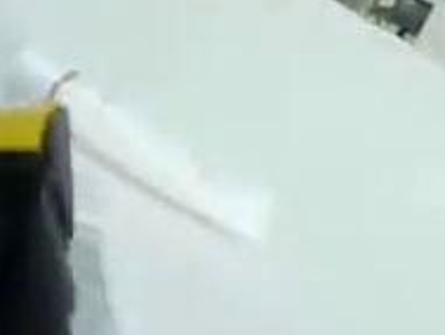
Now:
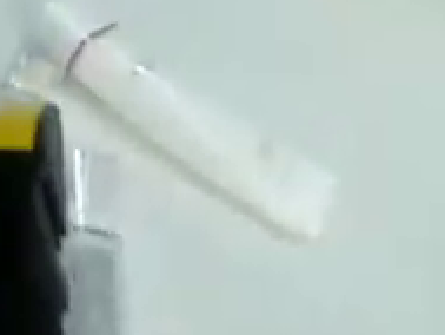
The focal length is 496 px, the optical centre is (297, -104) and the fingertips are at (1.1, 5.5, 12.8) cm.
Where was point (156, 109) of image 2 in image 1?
[120, 138]
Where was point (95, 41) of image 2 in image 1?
[65, 83]
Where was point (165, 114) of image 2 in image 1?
[128, 142]
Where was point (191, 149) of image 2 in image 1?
[152, 170]
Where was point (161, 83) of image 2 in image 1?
[124, 117]
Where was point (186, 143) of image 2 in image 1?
[147, 165]
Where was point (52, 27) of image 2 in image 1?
[26, 72]
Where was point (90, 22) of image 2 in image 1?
[57, 69]
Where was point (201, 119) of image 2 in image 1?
[158, 146]
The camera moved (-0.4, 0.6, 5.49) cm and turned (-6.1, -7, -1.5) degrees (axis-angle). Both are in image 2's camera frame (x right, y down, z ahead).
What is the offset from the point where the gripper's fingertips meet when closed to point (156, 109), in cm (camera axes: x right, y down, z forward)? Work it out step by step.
In image 1: (120, 138)
Lens distortion: too large to triangulate
Depth by eye ≈ 23.0 cm
Right of the camera ≈ -7.2 cm
Down from the camera ≈ 10.9 cm
Offset = (right, down, depth) - fingertips = (-7.2, 10.9, 23.0) - (1.1, 5.5, 12.8) = (-8.3, 5.4, 10.2) cm
Between the fingers? no
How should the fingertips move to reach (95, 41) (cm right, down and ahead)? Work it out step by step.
In image 1: (65, 83)
Lens distortion: too large to triangulate
Depth by eye ≈ 23.9 cm
Right of the camera ≈ -10.7 cm
Down from the camera ≈ 7.6 cm
Offset = (right, down, depth) - fingertips = (-10.7, 7.6, 23.9) - (1.1, 5.5, 12.8) = (-11.8, 2.1, 11.1) cm
Between the fingers? no
